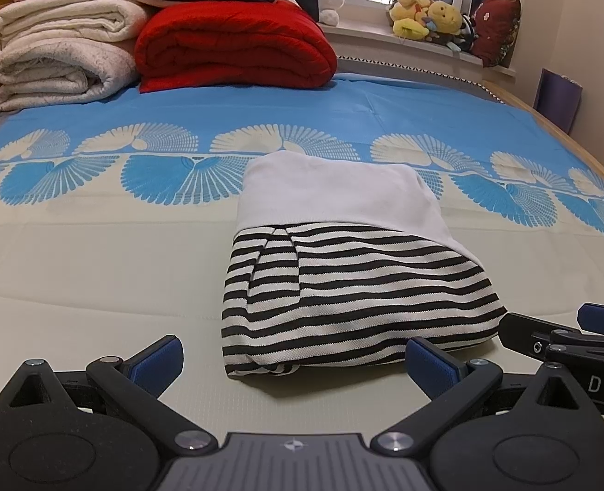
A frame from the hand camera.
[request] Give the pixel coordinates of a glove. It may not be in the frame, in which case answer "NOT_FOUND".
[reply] NOT_FOUND
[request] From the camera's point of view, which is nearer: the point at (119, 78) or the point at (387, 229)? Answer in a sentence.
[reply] Comparing the point at (119, 78) with the point at (387, 229), the nearer to the camera is the point at (387, 229).
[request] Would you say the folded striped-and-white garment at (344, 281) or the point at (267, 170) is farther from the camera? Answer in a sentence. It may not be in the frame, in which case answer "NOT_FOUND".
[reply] Of the folded striped-and-white garment at (344, 281) and the point at (267, 170), the one sitting further away is the point at (267, 170).
